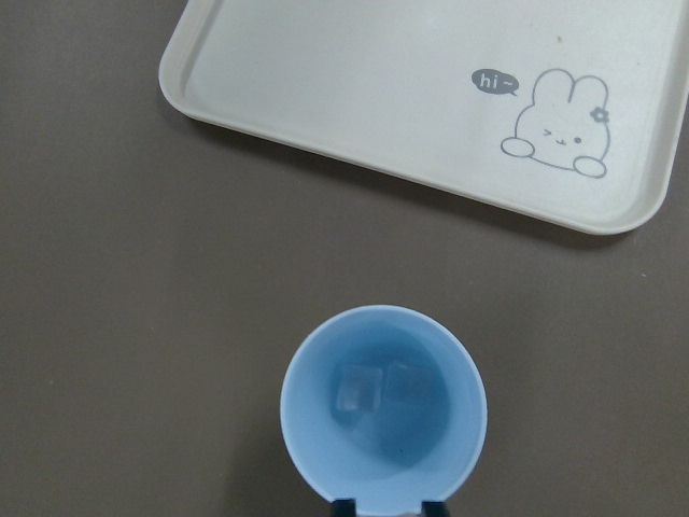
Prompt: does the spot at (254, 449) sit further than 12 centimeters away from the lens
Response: yes

